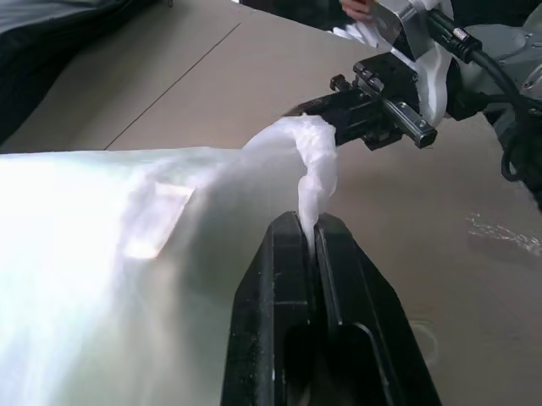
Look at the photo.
the spot at (329, 392) depth (from camera) (cm): 6.2
nearest to cam (the spot at (383, 121)|the spot at (248, 282)): spot at (248, 282)
d(the spot at (453, 39), the spot at (383, 121)) (cm): 6.0
the spot at (453, 39) camera depth (cm): 17.2
the spot at (472, 93) camera depth (cm): 22.1
